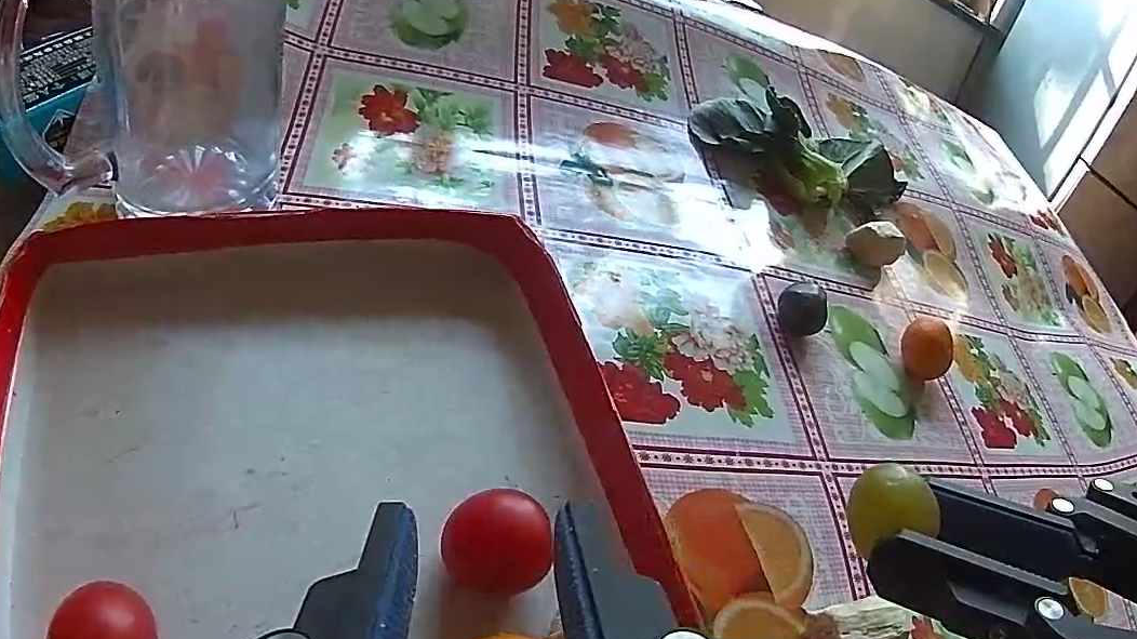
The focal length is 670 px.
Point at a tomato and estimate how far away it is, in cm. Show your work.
Pixel: (494, 546)
Endpoints: (496, 489), (496, 593)
Size in pixels = 593 - 489 = 104 px
Real size ≈ 3.1 cm
Depth = focal length × real size / size in pixels = 670 × 3.1 / 104 = 20.0 cm
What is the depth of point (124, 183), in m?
0.24
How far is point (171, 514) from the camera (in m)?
0.19
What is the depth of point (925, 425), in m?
0.29
